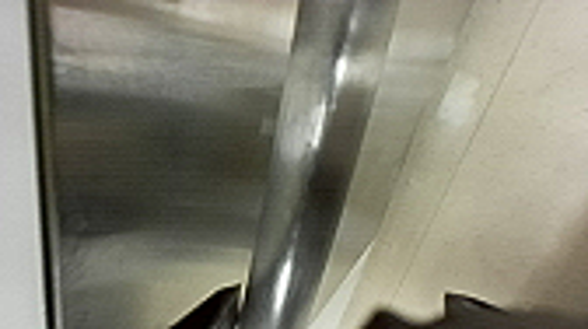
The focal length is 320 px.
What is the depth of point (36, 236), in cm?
12.0
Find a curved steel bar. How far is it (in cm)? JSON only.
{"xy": [344, 26], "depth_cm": 9.1}
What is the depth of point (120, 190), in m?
0.136
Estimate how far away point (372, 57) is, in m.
0.102
